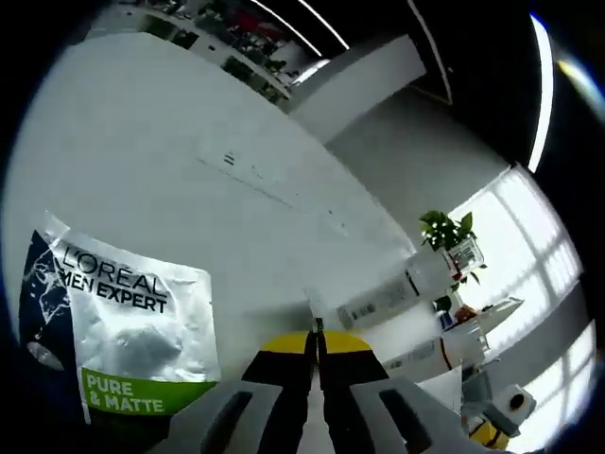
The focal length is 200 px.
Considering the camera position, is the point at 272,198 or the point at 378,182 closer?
the point at 272,198

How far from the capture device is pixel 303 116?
2.342 m

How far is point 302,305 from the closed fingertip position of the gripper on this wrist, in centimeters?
4.1

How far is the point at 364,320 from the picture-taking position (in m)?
0.182

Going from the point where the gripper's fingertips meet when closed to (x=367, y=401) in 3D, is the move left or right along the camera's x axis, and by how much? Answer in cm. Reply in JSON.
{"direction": "right", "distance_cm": 2.0}

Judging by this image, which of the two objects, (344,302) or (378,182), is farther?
(378,182)

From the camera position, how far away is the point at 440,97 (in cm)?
202.6

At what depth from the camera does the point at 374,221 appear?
745 mm

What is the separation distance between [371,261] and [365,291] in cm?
13.3

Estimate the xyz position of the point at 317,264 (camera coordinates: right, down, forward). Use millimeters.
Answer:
(6, 29, 222)

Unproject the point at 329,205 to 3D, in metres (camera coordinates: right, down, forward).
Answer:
(0.034, -0.061, 0.369)

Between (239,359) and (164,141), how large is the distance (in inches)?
6.58

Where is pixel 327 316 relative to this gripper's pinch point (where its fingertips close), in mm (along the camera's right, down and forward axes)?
(18, 26, 62)

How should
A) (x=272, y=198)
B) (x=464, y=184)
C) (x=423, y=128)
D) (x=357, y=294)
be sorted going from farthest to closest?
(x=423, y=128)
(x=464, y=184)
(x=357, y=294)
(x=272, y=198)

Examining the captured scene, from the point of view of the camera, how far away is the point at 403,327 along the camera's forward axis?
387 mm

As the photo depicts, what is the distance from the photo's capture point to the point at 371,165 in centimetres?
267.3

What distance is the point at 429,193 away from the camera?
2096 millimetres

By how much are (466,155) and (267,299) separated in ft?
9.501

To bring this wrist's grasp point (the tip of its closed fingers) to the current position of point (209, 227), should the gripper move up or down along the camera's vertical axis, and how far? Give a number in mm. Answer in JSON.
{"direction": "up", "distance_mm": 58}

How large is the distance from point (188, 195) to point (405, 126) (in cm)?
329.2

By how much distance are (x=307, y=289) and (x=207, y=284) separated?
100mm

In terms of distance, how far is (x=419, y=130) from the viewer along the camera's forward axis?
2333mm

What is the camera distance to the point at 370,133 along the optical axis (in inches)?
111.57

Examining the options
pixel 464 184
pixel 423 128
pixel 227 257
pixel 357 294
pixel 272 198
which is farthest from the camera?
pixel 423 128

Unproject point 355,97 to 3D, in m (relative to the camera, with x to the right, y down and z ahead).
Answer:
(0.615, -1.938, 2.219)

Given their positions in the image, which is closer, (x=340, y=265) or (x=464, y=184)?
(x=340, y=265)
